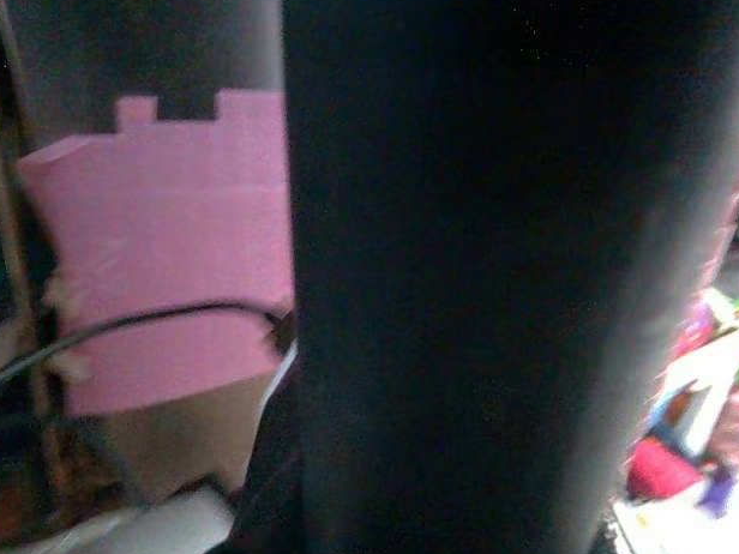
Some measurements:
Looking at this photo, what's the depth of the spot at [536, 260] (centimeters)? Reply in plain English. Answer: Somewhere near 5.7 cm.
I want to know how far the spot at [491, 452] is from the camera. [centimeters] Reply in plain English. Answer: Approximately 6.2 cm.
How far does the spot at [515, 494] lie from the point of view of this shot (centimeters)? Reply in plain English. Answer: I'd say 6.3 cm.
I need the actual distance from the spot at [379, 142] to the spot at [491, 452], not the on-screen one. [centimeters] Reply in plain English. Answer: About 4.0 cm apart.
In three-dimensional space, how far apart are the spot at [53, 230] and the spot at [515, 494] (centimeters)? Reply in plain English. Answer: I'd say 59.3 cm.
What depth would a depth sensor at the camera report for the spot at [511, 250] (centimeters)? Reply in plain English. Answer: Maybe 5.7 cm.
Need depth of the spot at [358, 371] from the camera. [centimeters] Reply in plain English. Answer: 6.1 cm or so.
